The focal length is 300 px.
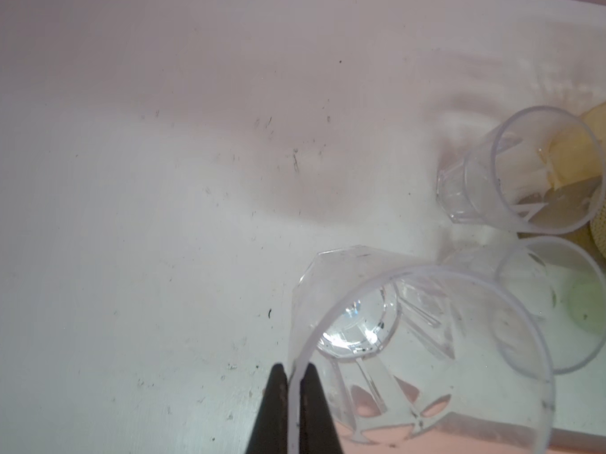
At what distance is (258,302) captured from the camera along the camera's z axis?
0.28m

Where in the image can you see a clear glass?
[393, 358]

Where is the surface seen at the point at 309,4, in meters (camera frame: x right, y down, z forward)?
(0.007, -0.213, 0.298)

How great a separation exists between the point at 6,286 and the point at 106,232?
95 mm

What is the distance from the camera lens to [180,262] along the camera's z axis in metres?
0.27

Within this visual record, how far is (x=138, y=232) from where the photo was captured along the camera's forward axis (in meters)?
0.27

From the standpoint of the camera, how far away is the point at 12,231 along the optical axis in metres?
0.26

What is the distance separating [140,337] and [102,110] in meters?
0.20

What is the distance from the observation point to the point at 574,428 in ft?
0.98

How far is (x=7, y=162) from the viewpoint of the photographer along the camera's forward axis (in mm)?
262

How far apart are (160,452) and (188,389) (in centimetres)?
5.3

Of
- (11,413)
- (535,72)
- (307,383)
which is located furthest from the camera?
(535,72)

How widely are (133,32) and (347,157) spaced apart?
0.24m

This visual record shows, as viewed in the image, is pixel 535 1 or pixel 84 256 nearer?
pixel 84 256

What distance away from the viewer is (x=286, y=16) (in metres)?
0.29

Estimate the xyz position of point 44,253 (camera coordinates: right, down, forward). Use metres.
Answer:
(-0.232, 0.022, 0.261)

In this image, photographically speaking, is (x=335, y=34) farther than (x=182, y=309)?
Yes

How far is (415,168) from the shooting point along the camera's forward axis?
0.976ft
